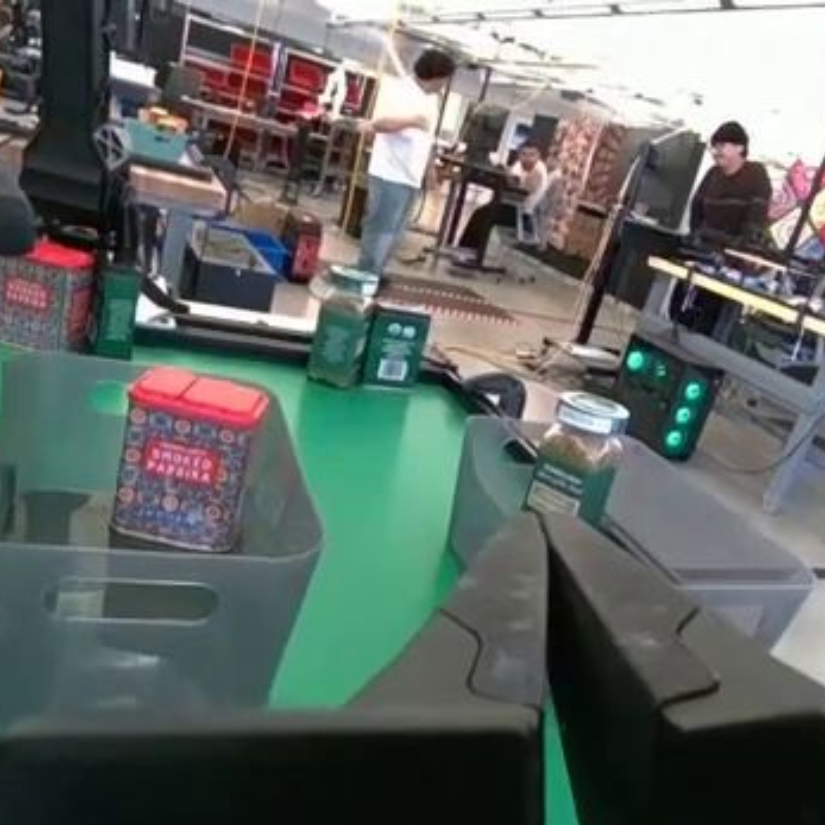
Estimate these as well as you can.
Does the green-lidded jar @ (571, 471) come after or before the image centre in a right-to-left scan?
before
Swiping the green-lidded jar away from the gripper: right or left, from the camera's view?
right
